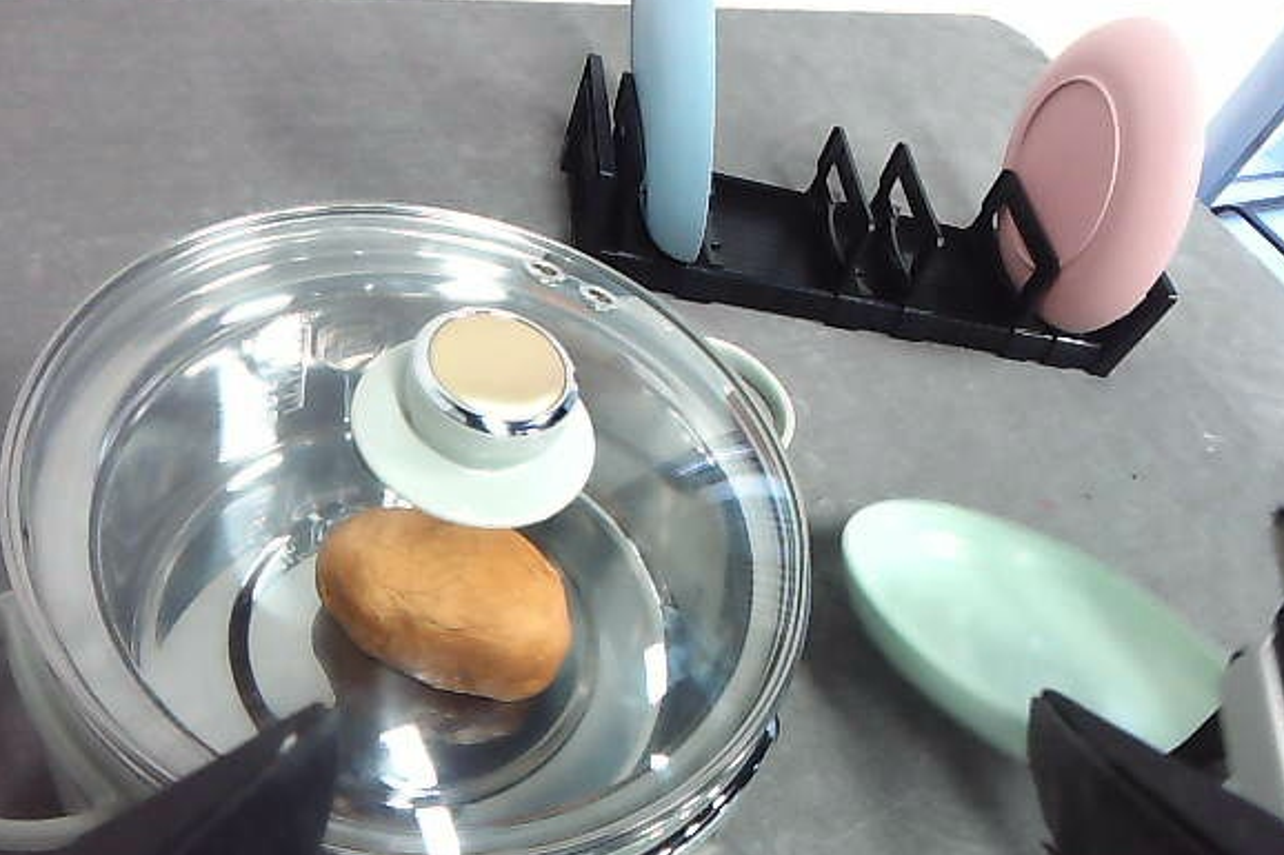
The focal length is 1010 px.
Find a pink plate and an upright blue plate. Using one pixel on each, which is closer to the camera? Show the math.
Pink plate: at (1102, 163), depth ~ 62.9 cm
Upright blue plate: at (676, 83), depth ~ 50.8 cm
Comparison: 50.8 < 62.9
Closer: upright blue plate
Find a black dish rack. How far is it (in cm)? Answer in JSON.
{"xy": [849, 260], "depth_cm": 66.9}
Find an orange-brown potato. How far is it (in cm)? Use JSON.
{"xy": [443, 598], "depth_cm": 34.2}
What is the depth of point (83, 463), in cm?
29.8
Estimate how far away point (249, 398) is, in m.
0.365
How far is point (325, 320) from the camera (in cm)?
36.9
